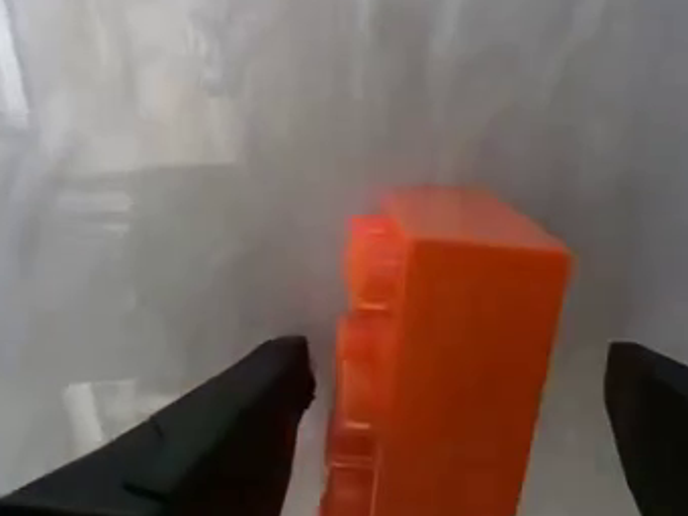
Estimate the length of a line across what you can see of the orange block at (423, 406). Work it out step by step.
True size: about 2.6 cm
Edge pixels: (337, 398), (536, 417)
Size in pixels = sqrt((536 - 337)^2 + (417 - 398)^2) = 200 px
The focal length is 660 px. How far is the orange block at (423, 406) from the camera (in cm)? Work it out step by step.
Distance = focal length * true size / size in pixels = 660 * 2.6 / 200 = 8.6 cm
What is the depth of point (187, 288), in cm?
11.2
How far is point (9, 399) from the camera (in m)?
0.11
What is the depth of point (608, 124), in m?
0.11
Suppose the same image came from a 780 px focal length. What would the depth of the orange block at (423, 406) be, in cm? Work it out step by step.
Distance = focal length * true size / size in pixels = 780 * 2.6 / 200 = 10.1 cm
